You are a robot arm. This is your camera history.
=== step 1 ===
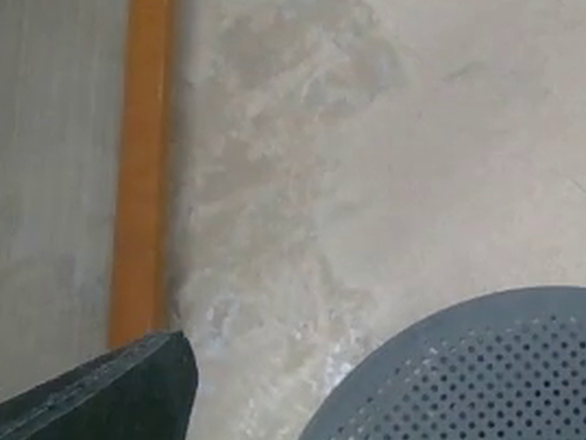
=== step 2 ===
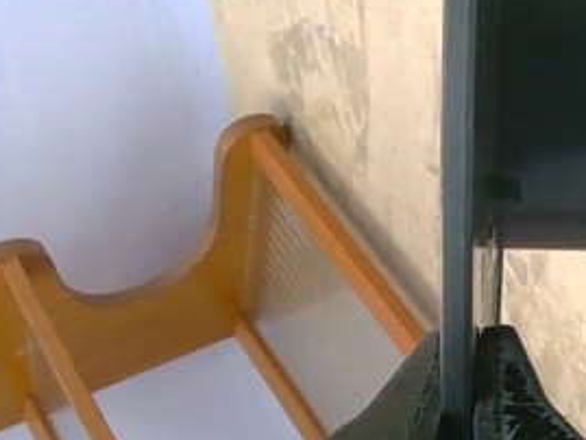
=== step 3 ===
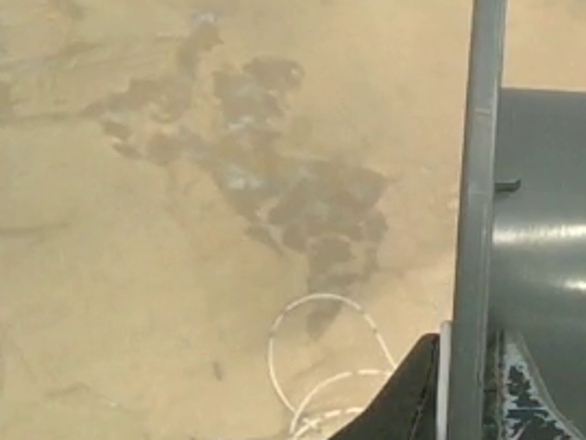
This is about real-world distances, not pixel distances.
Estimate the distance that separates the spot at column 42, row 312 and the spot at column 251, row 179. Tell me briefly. That's roughly 13.0 centimetres.
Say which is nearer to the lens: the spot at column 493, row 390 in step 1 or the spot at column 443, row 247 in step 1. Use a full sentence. The spot at column 493, row 390 in step 1 is in front.
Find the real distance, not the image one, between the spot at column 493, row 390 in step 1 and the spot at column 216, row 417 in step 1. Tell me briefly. Just about 14.2 centimetres.
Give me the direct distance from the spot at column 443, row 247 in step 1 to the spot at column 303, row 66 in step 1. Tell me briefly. About 11.7 centimetres.
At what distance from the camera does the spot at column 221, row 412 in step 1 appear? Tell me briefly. I'd say 41.6 centimetres.
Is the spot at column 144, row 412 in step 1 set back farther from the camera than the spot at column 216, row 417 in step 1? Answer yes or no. no
